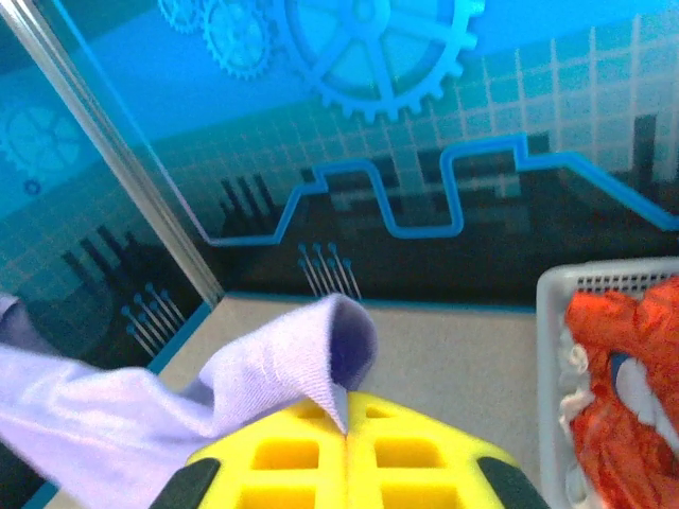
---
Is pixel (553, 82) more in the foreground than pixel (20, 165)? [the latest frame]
yes
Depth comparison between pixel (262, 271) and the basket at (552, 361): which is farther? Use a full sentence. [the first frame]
Between pixel (262, 271) and the basket at (552, 361), the greater distance from the camera belongs to pixel (262, 271).
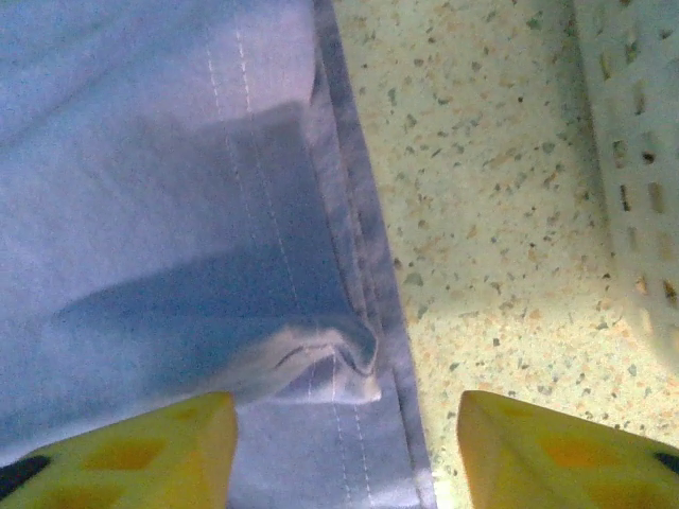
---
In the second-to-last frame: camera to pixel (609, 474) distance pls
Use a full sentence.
Pixel (609, 474) sits 39.0 centimetres from the camera.
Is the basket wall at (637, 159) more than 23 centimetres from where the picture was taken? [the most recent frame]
no
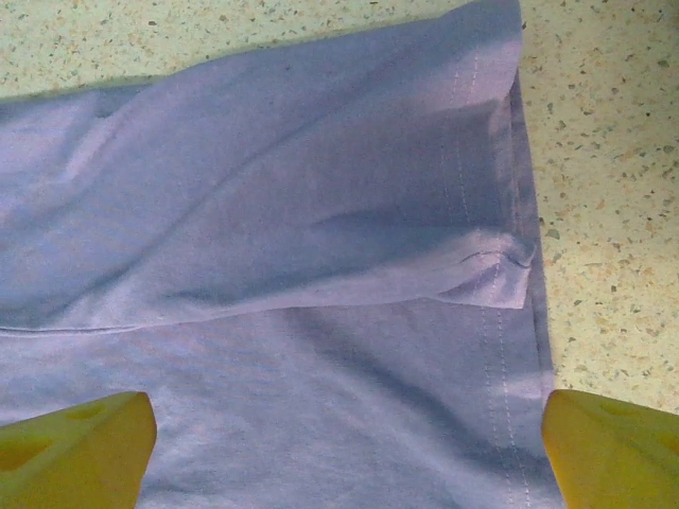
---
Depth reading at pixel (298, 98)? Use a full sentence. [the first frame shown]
The scene depth at pixel (298, 98) is 63.1 centimetres.
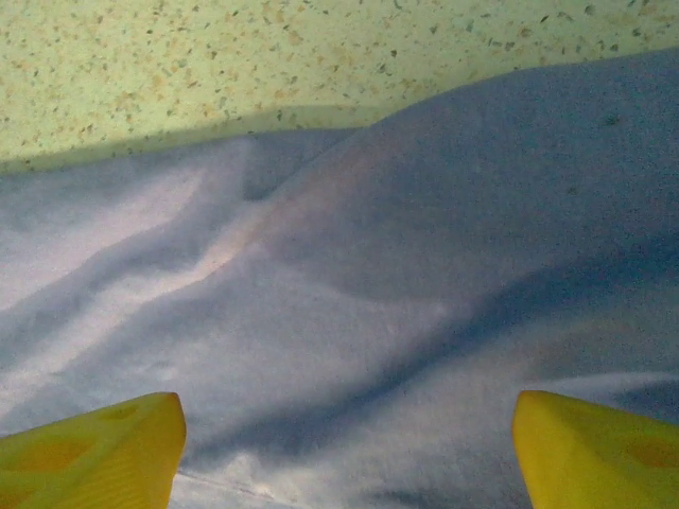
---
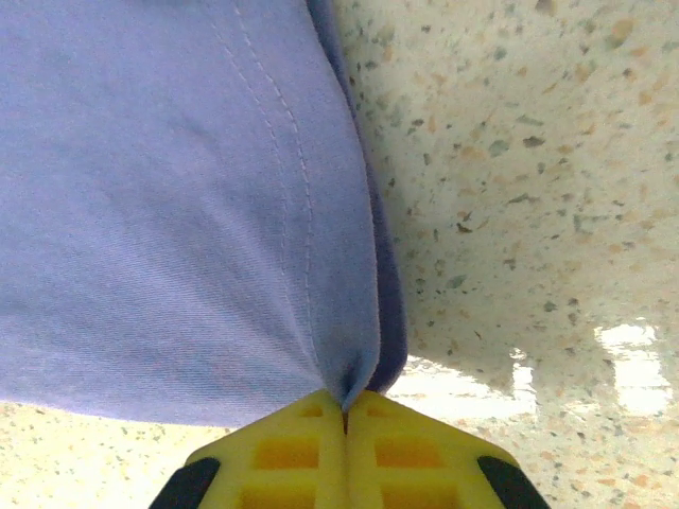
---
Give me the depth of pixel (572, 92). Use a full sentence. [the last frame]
The distance from the camera to pixel (572, 92) is 7.9 centimetres.
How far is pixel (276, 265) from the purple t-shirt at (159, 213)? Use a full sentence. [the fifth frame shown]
Taking depth into account, pixel (276, 265) and the purple t-shirt at (159, 213) are 3.8 centimetres apart.
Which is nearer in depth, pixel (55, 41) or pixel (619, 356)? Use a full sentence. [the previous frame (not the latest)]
Between pixel (55, 41) and pixel (619, 356), the lens is nearest to pixel (619, 356).
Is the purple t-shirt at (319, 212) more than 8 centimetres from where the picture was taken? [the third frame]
yes
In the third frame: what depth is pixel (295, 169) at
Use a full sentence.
Along the camera's viewing axis, pixel (295, 169) is 19.4 centimetres out.
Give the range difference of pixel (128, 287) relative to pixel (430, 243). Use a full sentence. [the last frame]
The depth of pixel (128, 287) exceeds that of pixel (430, 243) by 3.1 centimetres.
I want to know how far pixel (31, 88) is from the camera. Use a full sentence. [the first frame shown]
Judging by eye, pixel (31, 88) is 74.5 centimetres from the camera.
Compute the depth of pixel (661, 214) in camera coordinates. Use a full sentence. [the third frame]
Along the camera's viewing axis, pixel (661, 214) is 16.4 centimetres out.
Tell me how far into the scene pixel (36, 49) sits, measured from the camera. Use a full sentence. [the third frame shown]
Pixel (36, 49) lies at roughly 22.5 centimetres from the camera.
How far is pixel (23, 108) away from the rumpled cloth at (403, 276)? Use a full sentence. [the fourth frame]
Measured in 3D, the distance from pixel (23, 108) to the rumpled cloth at (403, 276) is 17.9 centimetres.
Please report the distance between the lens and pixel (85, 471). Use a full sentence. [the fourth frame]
The distance between the lens and pixel (85, 471) is 6.1 centimetres.
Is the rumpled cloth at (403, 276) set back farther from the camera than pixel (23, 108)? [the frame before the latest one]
no
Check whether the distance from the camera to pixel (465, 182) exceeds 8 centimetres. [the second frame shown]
yes
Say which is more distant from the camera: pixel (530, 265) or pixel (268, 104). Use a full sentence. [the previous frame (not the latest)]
Between pixel (530, 265) and pixel (268, 104), the object deeper in the scene is pixel (268, 104).
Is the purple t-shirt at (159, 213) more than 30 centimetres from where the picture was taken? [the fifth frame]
no
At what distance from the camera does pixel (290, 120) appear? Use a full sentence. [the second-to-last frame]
The camera's distance to pixel (290, 120) comes out to 13.5 centimetres.
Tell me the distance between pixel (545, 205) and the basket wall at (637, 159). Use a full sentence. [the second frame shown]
The Euclidean distance from pixel (545, 205) to the basket wall at (637, 159) measures 2.5 centimetres.
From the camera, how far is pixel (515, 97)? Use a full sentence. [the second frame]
Looking through the camera, pixel (515, 97) is about 11.9 centimetres away.
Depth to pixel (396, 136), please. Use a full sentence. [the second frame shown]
Looking through the camera, pixel (396, 136) is about 11.9 centimetres away.
